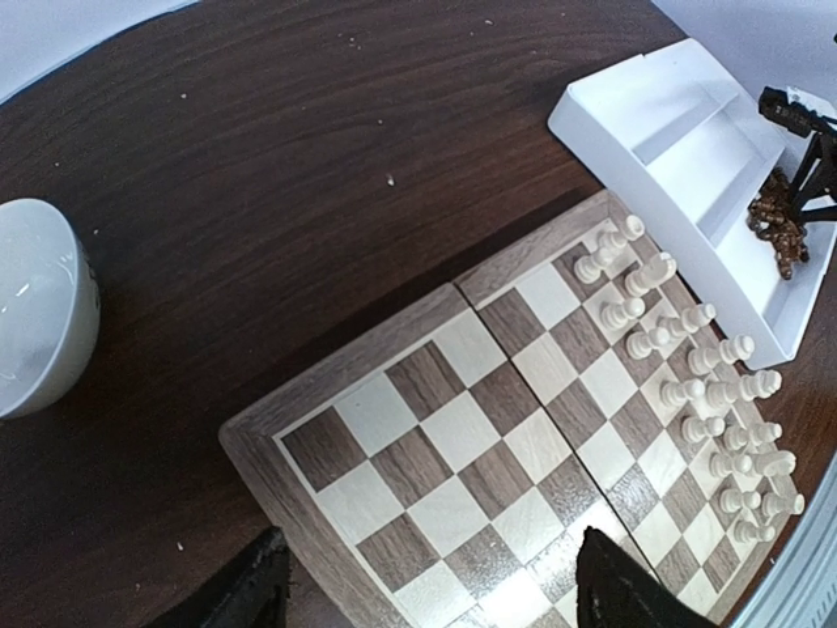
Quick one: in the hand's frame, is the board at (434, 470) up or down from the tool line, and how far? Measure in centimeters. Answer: down by 6.0 cm
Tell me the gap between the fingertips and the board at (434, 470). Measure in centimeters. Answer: 11.2 cm
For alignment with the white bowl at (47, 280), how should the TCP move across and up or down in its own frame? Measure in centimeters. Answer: left by 22.5 cm and up by 3.3 cm
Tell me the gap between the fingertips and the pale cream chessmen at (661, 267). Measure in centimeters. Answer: 20.6 cm
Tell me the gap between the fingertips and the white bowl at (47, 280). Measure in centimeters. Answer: 25.7 cm
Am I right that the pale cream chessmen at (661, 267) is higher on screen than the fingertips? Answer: yes
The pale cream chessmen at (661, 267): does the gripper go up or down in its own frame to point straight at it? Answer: up
